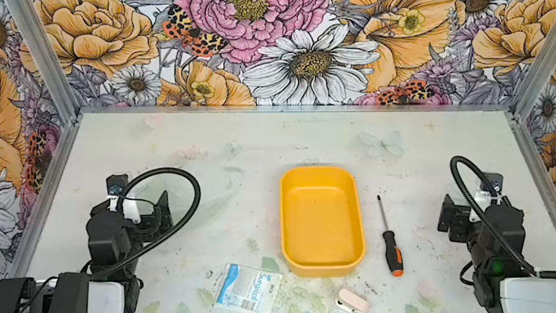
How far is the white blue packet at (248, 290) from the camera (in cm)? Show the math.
Real span ~ 10.9 cm
Edges: (222, 282), (275, 298)
Span in the image = sqrt((275 - 222)**2 + (298 - 282)**2) = 55 px
Focal length ~ 470 px
Depth = focal length * real span / span in the image = 470 * 10.9 / 55 = 93.1 cm
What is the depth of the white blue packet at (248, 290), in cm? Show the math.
Real span ~ 8.7 cm
Edges: (241, 312), (255, 268)
Span in the image = sqrt((255 - 241)**2 + (312 - 268)**2) = 46 px
Depth = focal length * real span / span in the image = 470 * 8.7 / 46 = 88.9 cm
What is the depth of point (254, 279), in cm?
92.7
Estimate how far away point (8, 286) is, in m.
0.50
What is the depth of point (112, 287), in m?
0.67
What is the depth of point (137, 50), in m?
1.14
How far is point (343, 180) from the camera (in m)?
1.02
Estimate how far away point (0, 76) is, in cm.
97.4
